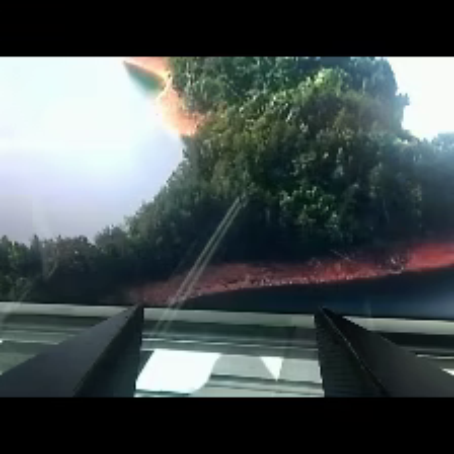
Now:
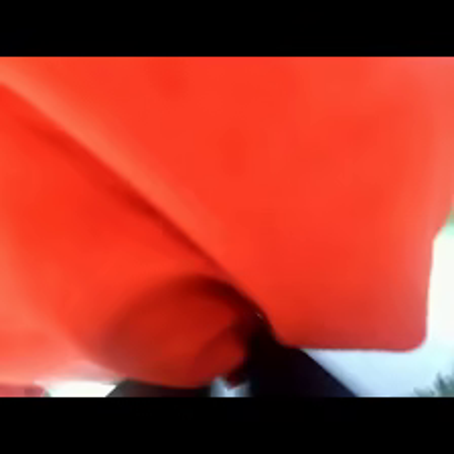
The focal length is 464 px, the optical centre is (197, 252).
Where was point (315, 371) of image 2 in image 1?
on the gripper
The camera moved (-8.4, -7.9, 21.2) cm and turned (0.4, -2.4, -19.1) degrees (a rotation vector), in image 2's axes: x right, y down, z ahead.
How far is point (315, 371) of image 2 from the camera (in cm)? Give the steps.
Match in image 1: it moves with the camera, so can't triangulate
Depth ≈ 11.8 cm
